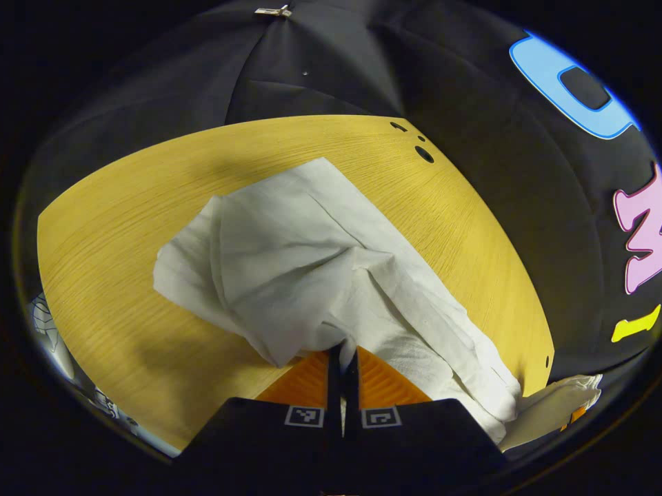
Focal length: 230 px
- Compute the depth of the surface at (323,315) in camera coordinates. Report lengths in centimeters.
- 14.2cm or so.
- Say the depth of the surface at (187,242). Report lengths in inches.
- The depth is 5.2in.
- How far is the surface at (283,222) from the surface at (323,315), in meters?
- It's about 0.086m.
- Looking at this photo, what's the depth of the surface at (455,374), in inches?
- The camera is 6.4in from the surface at (455,374).
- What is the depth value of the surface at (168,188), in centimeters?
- The camera is 14.1cm from the surface at (168,188).
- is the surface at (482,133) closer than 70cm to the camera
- Yes
